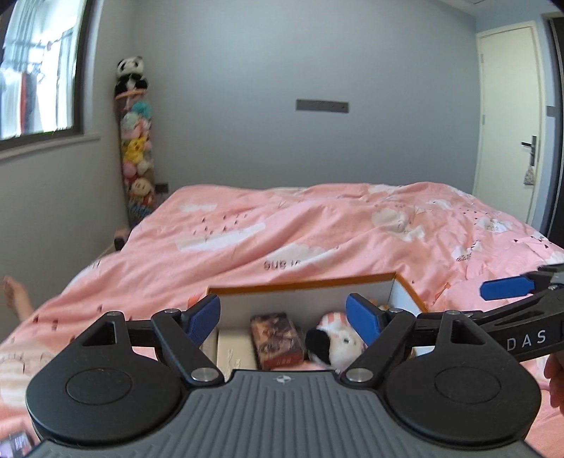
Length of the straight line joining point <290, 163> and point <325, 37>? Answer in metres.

1.14m.

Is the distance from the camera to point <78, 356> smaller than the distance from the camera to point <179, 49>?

Yes.

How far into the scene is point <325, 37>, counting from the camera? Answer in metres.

1.68m.

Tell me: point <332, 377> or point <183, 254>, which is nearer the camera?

Point <332, 377>.

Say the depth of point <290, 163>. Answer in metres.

2.07m.

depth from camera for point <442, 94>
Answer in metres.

1.83m.

